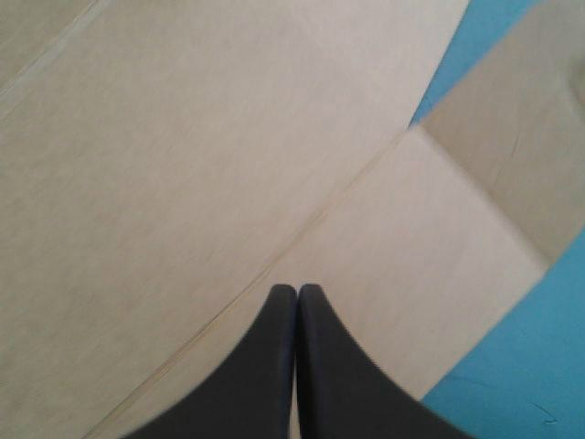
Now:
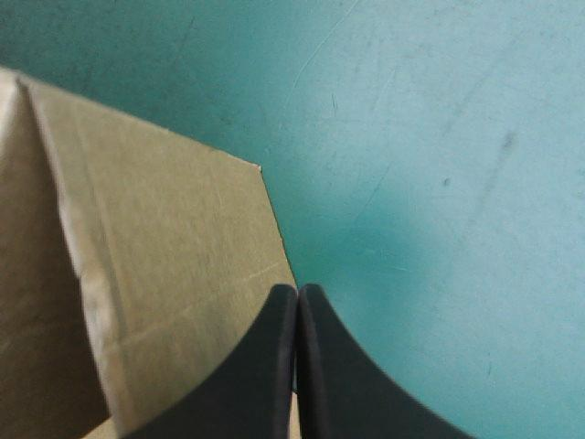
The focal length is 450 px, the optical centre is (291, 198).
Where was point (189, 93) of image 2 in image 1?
out of view
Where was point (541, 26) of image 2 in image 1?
out of view
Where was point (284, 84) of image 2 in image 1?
out of view
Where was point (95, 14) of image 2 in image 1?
out of view
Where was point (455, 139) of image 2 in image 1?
out of view
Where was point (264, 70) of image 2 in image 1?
out of view
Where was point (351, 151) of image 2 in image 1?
out of view
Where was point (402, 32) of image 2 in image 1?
out of view
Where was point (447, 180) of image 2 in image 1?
out of view
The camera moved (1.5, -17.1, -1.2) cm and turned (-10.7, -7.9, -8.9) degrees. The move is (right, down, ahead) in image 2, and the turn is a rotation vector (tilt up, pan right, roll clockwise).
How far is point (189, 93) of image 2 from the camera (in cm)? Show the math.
In image 1: out of view, so can't triangulate
Depth ≈ 27.3 cm
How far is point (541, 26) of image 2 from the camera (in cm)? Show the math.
In image 1: out of view, so can't triangulate
Depth ≈ 23.9 cm
